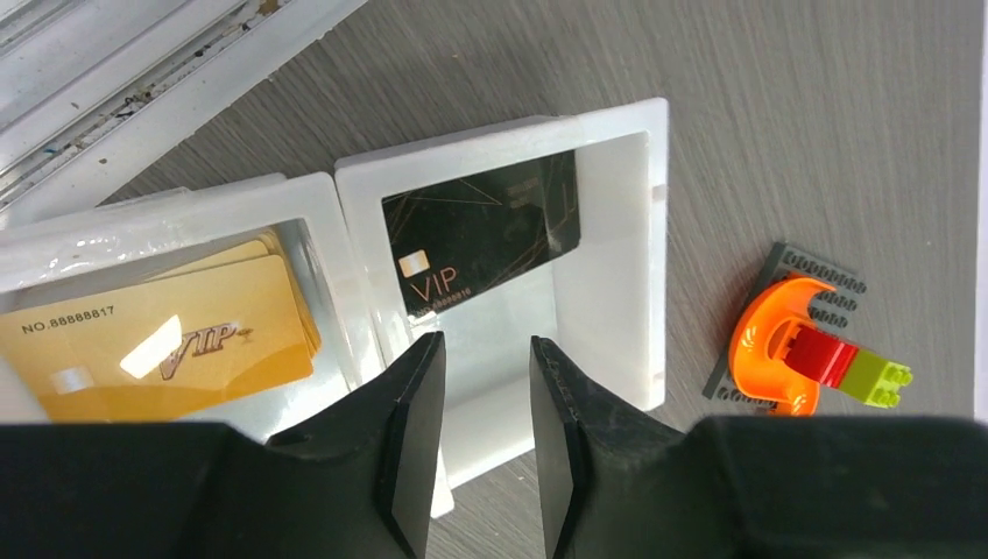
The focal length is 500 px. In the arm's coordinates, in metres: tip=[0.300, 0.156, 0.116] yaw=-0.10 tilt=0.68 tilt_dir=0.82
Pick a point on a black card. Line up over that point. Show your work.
Black card: pixel (481, 226)
Going straight down, the gripper lands at: (413, 276)
Gap right in the image ~ 0.030 m
Gap up in the image ~ 0.017 m
Image right, in the arm's axes = (cos(yaw), sin(yaw)) = (cos(-0.10), sin(-0.10)) = (0.995, -0.100)
Image up, in the arm's axes = (-sin(yaw), cos(yaw)) = (0.100, 0.995)
Move = gap right * image right + gap up * image up = 0.030 * (0.995, -0.100) + 0.017 * (0.100, 0.995) = (0.032, 0.014) m
New position = tip + move = (0.300, 0.156) + (0.032, 0.014) = (0.332, 0.170) m
Length of the move = sqrt(0.032**2 + 0.014**2) = 0.035 m
Lined up before moving (within 0.02 m)? 0.035 >= 0.02, so no
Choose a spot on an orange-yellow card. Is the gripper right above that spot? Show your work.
Orange-yellow card: pixel (153, 349)
Going straight down, the gripper lands at: (413, 276)
Gap right in the image ~ -0.094 m
Gap up in the image ~ -0.015 m
Image right, in the arm's axes = (cos(yaw), sin(yaw)) = (cos(-0.10), sin(-0.10)) = (0.995, -0.100)
Image up, in the arm's axes = (-sin(yaw), cos(yaw)) = (0.100, 0.995)
Move = gap right * image right + gap up * image up = -0.094 * (0.995, -0.100) + (-0.015) * (0.100, 0.995) = (-0.095, -0.006) m
New position = tip + move = (0.300, 0.156) + (-0.095, -0.006) = (0.205, 0.150) m
Length of the move = sqrt((-0.095)**2 + (-0.006)**2) = 0.095 m
Lined up (within 0.02 m)? 0.095 >= 0.02, so no
